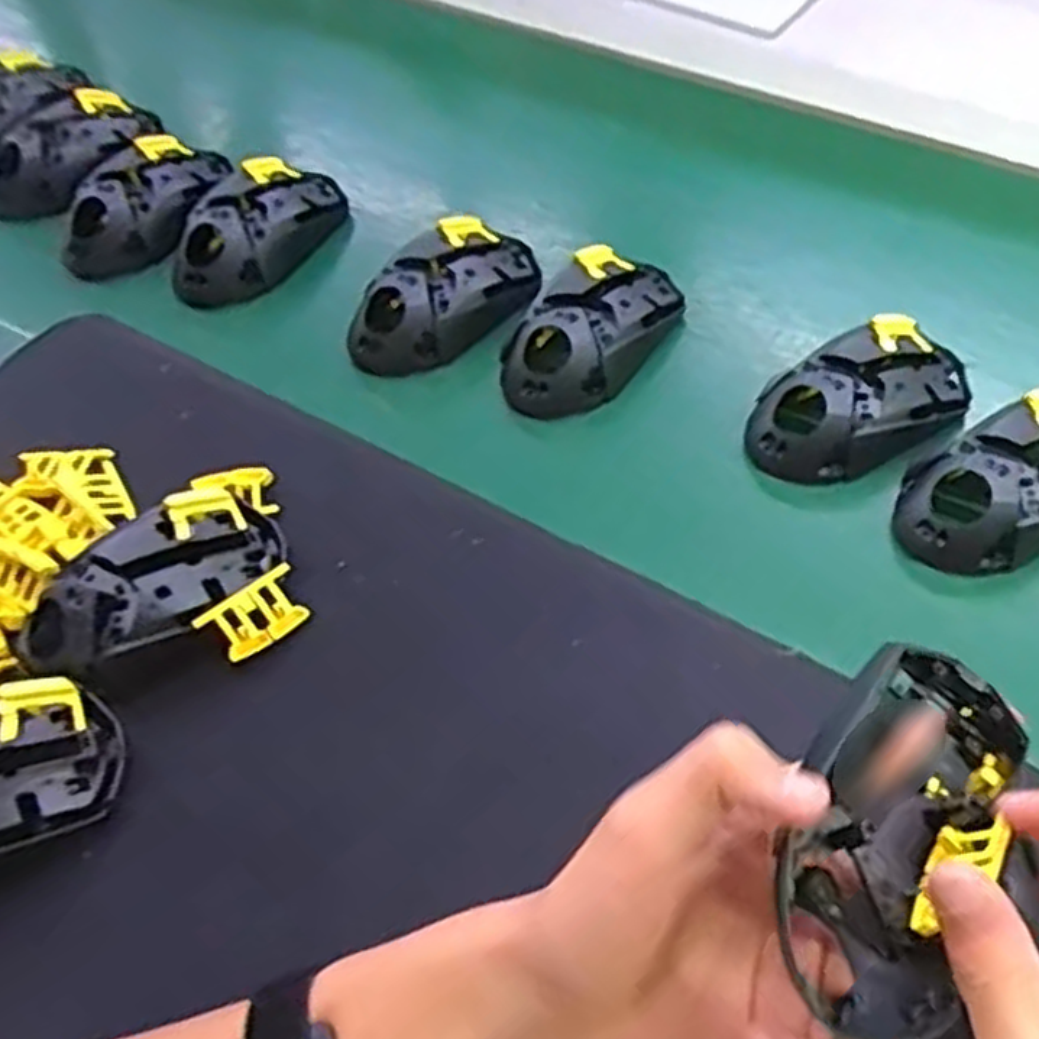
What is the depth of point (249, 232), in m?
0.582
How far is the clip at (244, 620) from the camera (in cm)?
44.0
